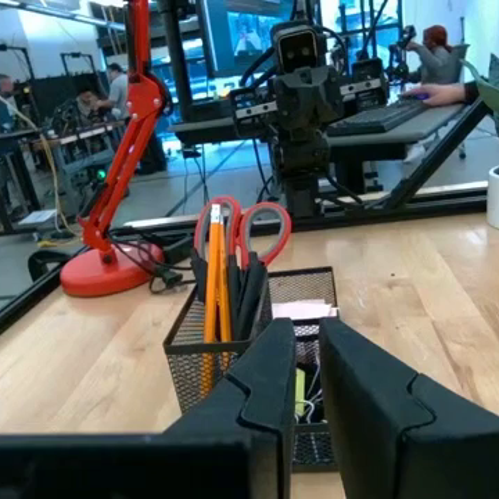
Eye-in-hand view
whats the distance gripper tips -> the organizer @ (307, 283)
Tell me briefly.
The organizer @ (307, 283) lies roughly 31.6 centimetres from the fingertips.
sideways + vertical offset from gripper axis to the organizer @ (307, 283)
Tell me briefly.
It's 3.3 centimetres to the right and 11.5 centimetres down.
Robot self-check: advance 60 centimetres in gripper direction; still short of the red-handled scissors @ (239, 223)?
no
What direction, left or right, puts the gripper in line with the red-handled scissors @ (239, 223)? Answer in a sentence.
Aligning the TCP with the red-handled scissors @ (239, 223) requires a shift to the left.
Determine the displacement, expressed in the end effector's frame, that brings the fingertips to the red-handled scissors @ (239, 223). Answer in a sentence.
It's 2.7 centimetres to the left, 3.9 centimetres down and 22.9 centimetres forward in the gripper's frame.
